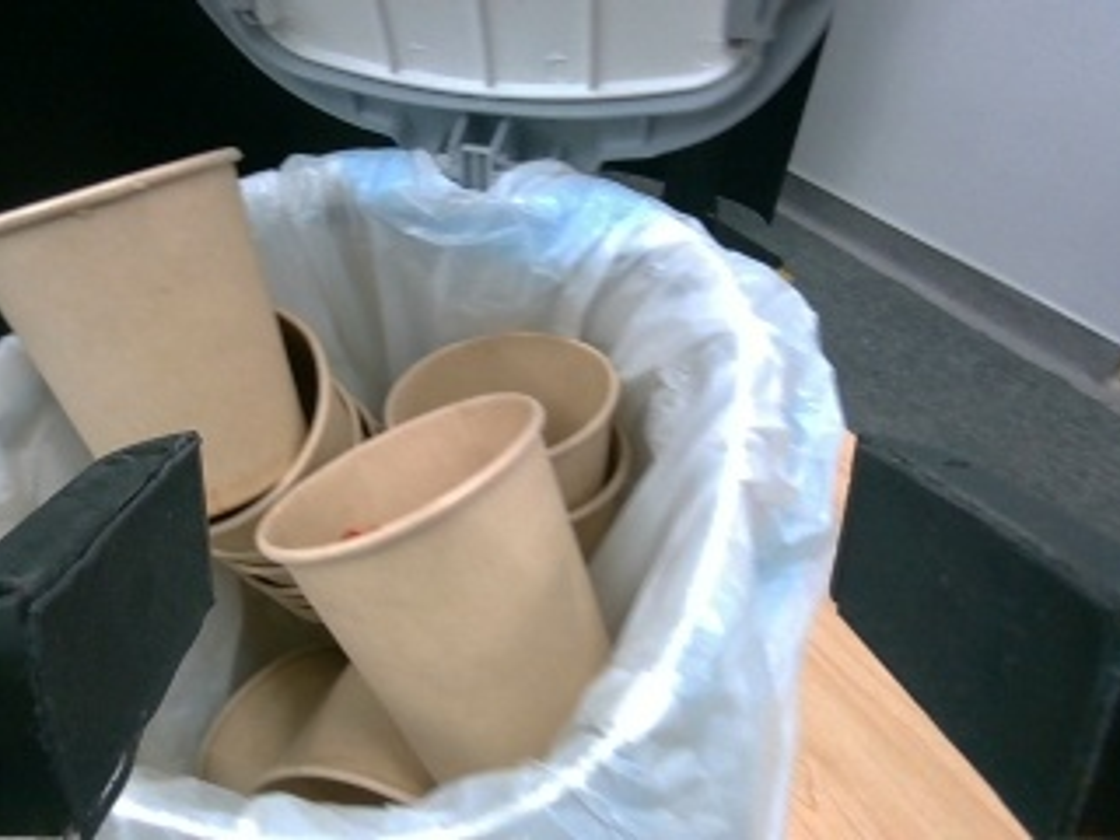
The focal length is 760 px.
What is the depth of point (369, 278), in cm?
26.8
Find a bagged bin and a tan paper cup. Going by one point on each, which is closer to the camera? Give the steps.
Bagged bin: at (414, 264), depth ≈ 24.7 cm
Tan paper cup: at (418, 537), depth ≈ 14.3 cm
Comparison: 14.3 < 24.7
Answer: tan paper cup
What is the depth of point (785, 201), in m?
1.77
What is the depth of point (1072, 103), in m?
1.18
